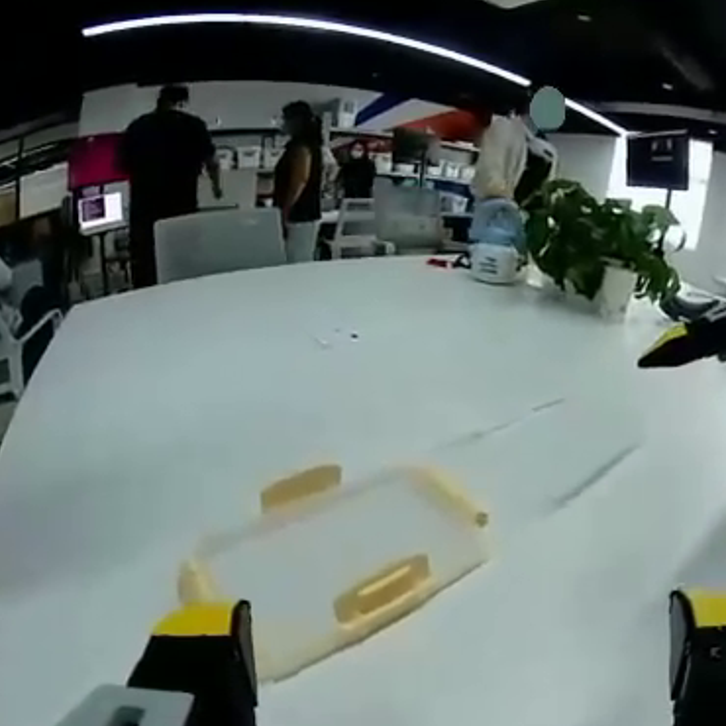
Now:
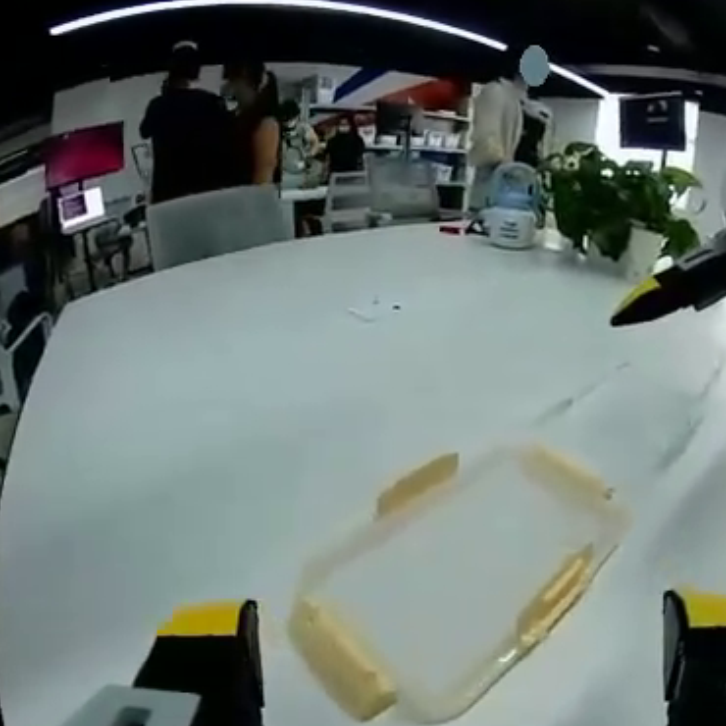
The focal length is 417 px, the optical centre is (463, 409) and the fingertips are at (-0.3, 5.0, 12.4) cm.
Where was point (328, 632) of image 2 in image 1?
[204, 592]
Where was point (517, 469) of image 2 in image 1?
[407, 486]
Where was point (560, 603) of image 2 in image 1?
[388, 604]
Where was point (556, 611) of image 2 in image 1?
[385, 611]
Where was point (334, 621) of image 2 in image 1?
[209, 584]
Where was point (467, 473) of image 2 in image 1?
[357, 485]
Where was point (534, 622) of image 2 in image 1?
[356, 614]
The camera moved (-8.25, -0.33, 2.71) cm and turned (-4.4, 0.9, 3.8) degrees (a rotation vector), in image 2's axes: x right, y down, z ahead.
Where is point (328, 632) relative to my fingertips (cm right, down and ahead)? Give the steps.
Same point in image 1: (204, 592)
Lens distortion: too large to triangulate
Depth by eye ~ 15.7 cm
Right of the camera ~ -5.9 cm
Down from the camera ~ 9.8 cm
From the fingertips = (right, down, depth) - fingertips = (-5.9, 9.8, 15.7) - (-0.3, 5.0, 12.4) = (-5.6, 4.8, 3.3) cm
Would the fingertips close on that exact spot? no
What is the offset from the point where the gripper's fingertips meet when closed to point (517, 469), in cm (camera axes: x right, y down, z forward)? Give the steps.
Same point in image 1: (407, 486)
Lens distortion: small
Corrected for the turn = (407, 486) rotated by (4.4, -0.9, -3.8) degrees = (405, 457)
Parallax in x = 405 - 517 = -112 px
Pixels from centre = 405 - 463 = -58 px
Depth = (focal length * move right - pixels from centre * move ahead) / parallax = (417 * (-8.25) - (-58) * 2.71) / (-112) = (-3440.25 - (-157.18)) / (-112) = -3283.07 / (-112) = 29.3 cm
Right of the camera = (x - centre x) * depth / focal length = (517 - 463) * 29.3 / 417 = 3.8 cm
Down from the camera = (y - centre y) * depth / focal length = (469 - 409) * 29.3 / 417 = 4.2 cm
From the fingertips = (right, down, depth) - fingertips = (3.8, 4.2, 29.3) - (-0.3, 5.0, 12.4) = (4.1, -0.8, 16.9) cm
Would the fingertips close on that exact spot? no
